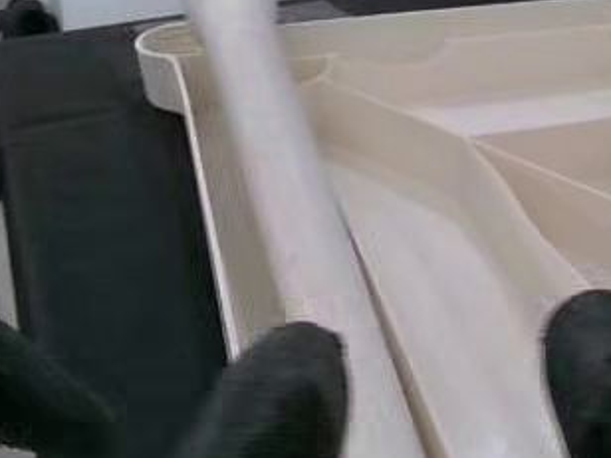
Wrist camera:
pixel (118,240) depth (from camera) ... 344 millimeters.
depth at pixel (229,443) ... 71 millimeters.
distance to pixel (110,167) minus distance to pixel (0,338) ... 214 millimeters.
closer to camera (pixel (367,32) vs pixel (2,375)) ... Pixel (2,375).
pixel (102,185) camera range ... 382 millimeters.
